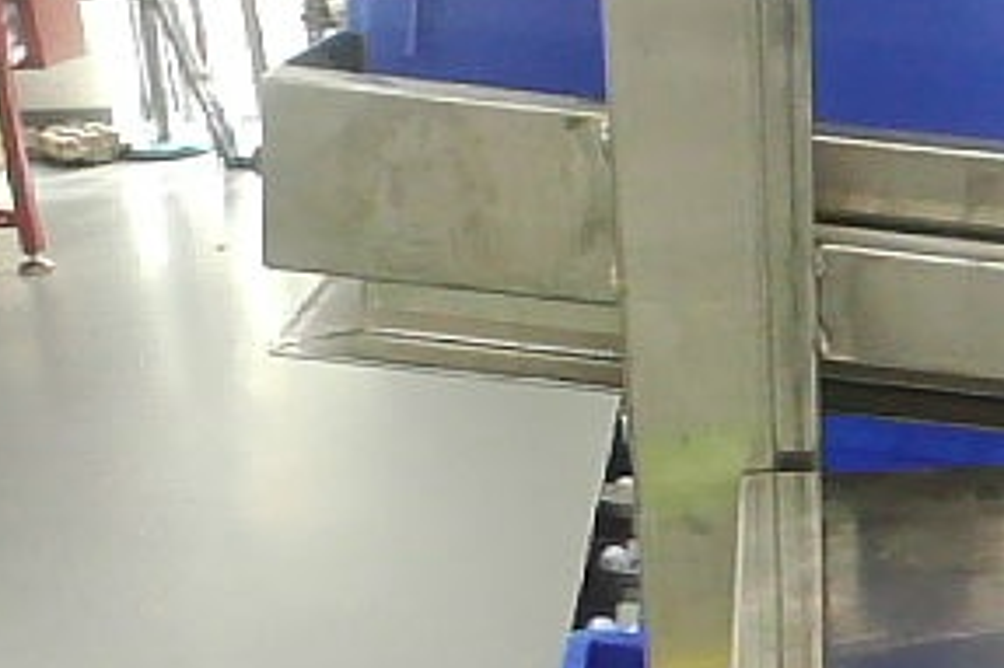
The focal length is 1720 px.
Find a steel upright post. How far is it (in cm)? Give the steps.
Location: (704, 145)
Opposite edges: (623, 320), (812, 317)
Apparent span = √((812 − 623)² + (320 − 317)²) = 189 px
True span ≈ 6.2 cm
Depth = focal length × true span ÷ apparent span = 1720 × 6.2 ÷ 189 = 56.4 cm
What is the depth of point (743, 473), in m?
0.58
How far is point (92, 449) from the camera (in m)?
2.79
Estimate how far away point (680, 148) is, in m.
0.55
